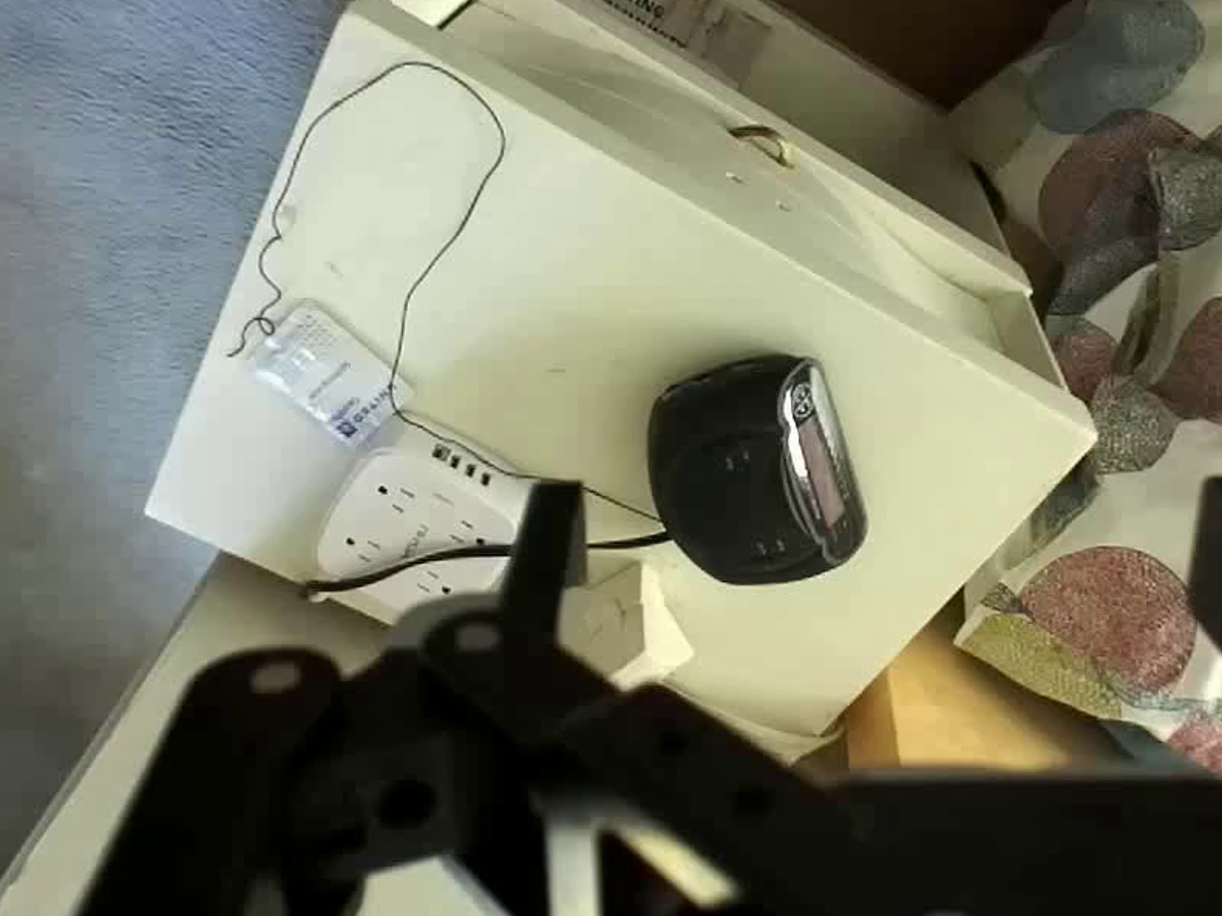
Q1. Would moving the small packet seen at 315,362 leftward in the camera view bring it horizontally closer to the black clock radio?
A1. no

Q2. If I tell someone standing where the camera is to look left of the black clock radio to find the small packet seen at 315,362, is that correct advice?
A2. yes

